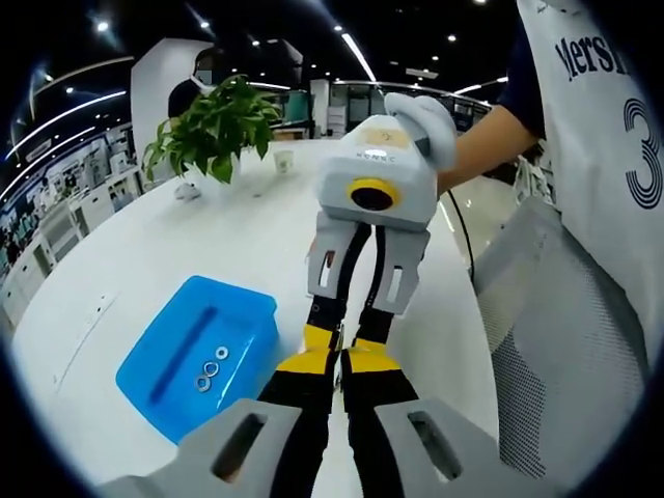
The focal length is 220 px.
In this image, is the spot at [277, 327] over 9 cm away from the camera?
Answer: yes
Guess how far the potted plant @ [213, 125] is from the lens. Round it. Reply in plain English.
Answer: Its depth is about 37 cm.
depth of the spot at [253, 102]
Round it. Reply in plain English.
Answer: The spot at [253, 102] sits about 44 cm away.
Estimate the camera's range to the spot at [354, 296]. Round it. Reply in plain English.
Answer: Its depth is about 28 cm.
